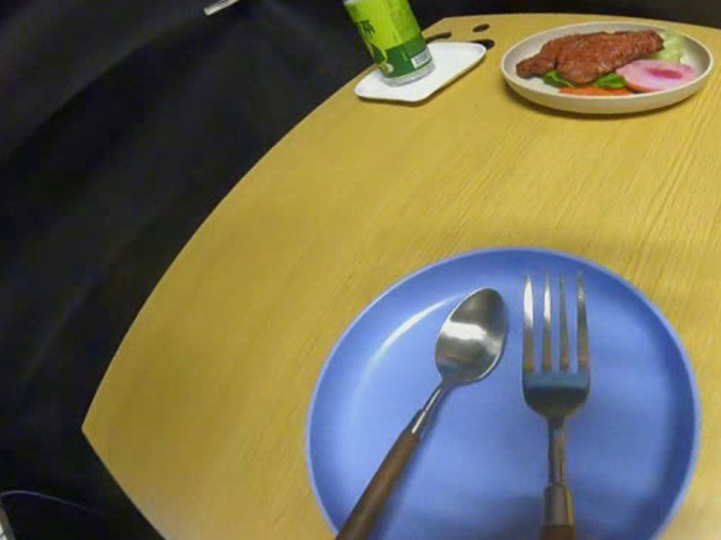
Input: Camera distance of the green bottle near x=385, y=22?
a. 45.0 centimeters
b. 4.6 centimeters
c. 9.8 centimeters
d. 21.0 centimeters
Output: a
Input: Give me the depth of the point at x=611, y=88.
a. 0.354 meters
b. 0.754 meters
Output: a
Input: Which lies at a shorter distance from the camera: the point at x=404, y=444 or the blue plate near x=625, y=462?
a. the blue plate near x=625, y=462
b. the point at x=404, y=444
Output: a
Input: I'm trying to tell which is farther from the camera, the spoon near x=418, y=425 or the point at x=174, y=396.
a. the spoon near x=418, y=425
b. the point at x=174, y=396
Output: b
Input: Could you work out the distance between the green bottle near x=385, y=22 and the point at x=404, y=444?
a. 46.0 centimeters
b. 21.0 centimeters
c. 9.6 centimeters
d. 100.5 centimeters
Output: a
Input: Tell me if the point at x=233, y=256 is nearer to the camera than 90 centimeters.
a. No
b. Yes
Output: b
